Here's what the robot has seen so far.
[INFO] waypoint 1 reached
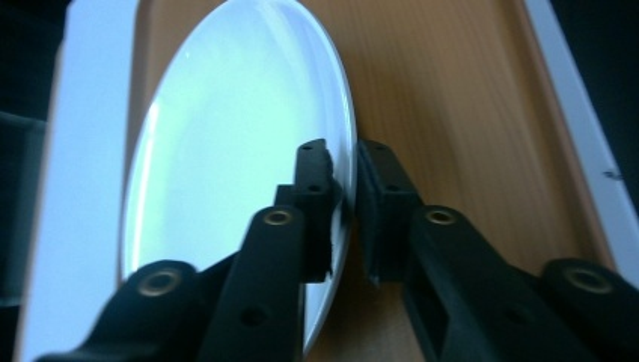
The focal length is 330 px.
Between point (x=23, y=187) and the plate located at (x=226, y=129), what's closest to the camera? The plate located at (x=226, y=129) is closer to the camera.
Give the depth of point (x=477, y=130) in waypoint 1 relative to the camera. Approximately 11.9cm.
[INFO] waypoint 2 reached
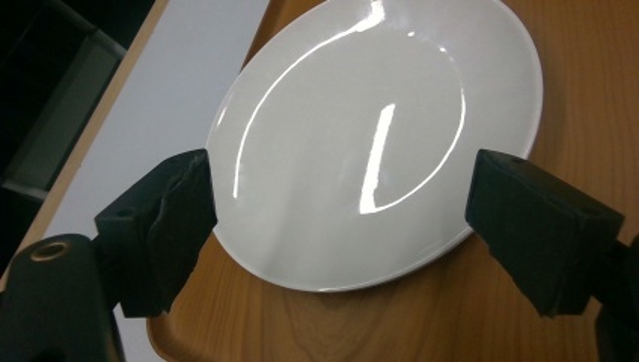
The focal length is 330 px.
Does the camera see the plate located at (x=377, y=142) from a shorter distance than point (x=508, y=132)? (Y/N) N
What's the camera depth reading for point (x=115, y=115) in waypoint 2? That's 38.9cm.
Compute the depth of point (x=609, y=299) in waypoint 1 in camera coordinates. Maybe 5.6cm.
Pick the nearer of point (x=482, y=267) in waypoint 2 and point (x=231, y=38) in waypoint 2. Point (x=482, y=267) in waypoint 2 is nearer.
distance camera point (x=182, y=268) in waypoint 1 Estimated at 6.5cm.
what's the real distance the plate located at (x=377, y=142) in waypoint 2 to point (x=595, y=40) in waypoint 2 It's about 11.5cm.
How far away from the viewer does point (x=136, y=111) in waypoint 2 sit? 36.6cm or so.
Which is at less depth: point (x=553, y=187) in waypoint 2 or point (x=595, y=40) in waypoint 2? The closer one is point (x=553, y=187) in waypoint 2.
